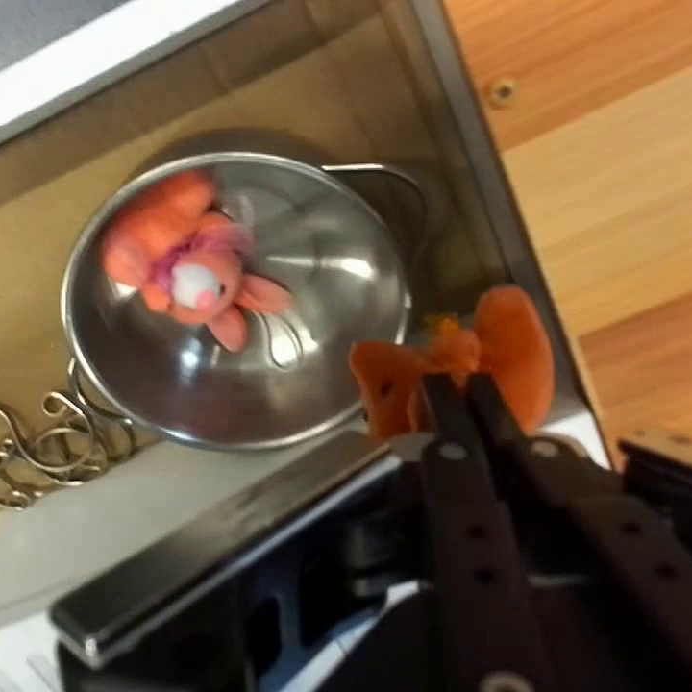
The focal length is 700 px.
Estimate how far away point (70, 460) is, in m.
0.33
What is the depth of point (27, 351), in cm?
30.0
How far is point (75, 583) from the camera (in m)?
0.26
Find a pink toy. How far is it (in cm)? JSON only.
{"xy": [183, 253], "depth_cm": 25.8}
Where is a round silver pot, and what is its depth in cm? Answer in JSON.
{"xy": [197, 404], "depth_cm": 27.4}
